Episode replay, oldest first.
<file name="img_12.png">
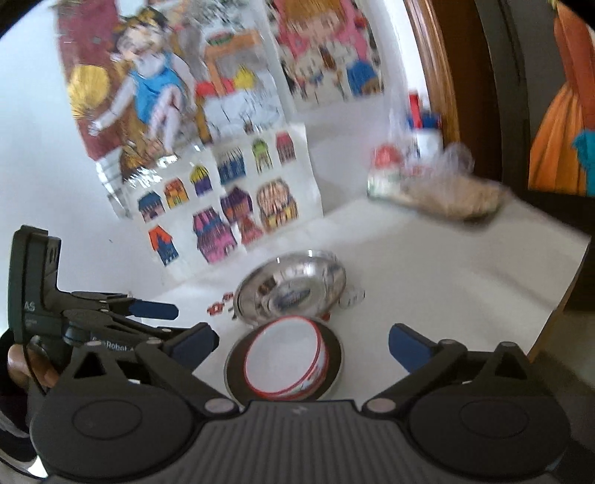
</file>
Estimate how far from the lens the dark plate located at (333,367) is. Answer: Maybe 24.6 centimeters.
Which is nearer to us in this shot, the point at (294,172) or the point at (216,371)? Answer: The point at (216,371) is closer.
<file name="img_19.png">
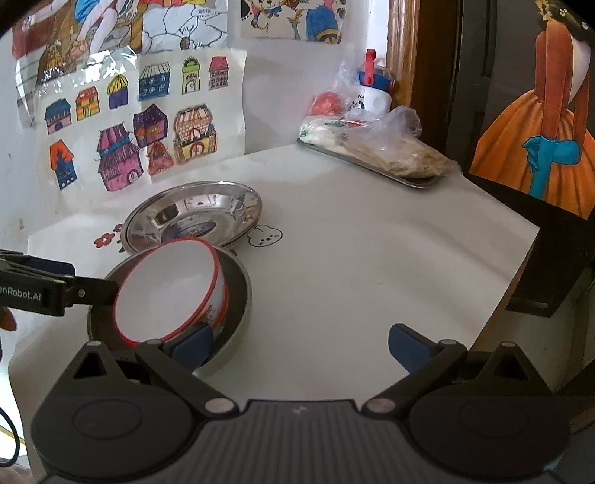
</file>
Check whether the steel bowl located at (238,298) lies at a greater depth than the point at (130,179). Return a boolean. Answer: False
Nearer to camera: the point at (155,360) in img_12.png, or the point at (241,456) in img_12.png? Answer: The point at (241,456) in img_12.png, it seems.
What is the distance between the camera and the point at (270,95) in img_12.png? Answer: Somewhere near 47.1 centimeters.
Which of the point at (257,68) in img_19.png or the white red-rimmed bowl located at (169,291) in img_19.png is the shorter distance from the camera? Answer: That would be the white red-rimmed bowl located at (169,291) in img_19.png.
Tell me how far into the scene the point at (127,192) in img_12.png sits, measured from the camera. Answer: Somewhere near 42.3 centimeters.
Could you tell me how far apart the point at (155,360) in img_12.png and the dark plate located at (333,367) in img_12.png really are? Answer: approx 20.3 centimeters
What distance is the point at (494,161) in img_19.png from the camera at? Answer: 68.8 centimeters from the camera.
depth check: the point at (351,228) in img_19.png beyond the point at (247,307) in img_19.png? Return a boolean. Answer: True
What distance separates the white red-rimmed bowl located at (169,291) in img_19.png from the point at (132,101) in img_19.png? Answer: Just about 36.5 centimeters.
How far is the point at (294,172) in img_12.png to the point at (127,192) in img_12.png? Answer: Just about 34.1 centimeters.
